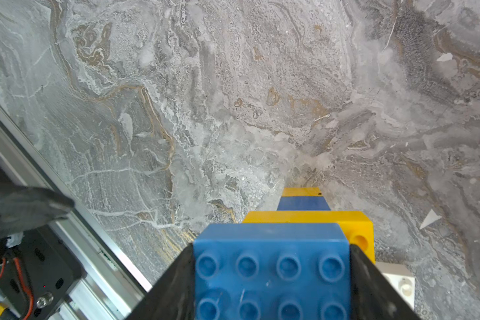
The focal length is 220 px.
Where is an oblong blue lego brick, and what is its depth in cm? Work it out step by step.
Position in the image: (310, 283)
Edges: (196, 275), (349, 275)
Apparent size = 349 - 196 = 153 px
True size ≈ 5.6 cm
Distance from the camera = focal length * true size / apparent size = 220 * 5.6 / 153 = 8.1 cm
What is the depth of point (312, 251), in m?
0.083
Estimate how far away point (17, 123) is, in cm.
24.4
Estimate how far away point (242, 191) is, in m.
0.209
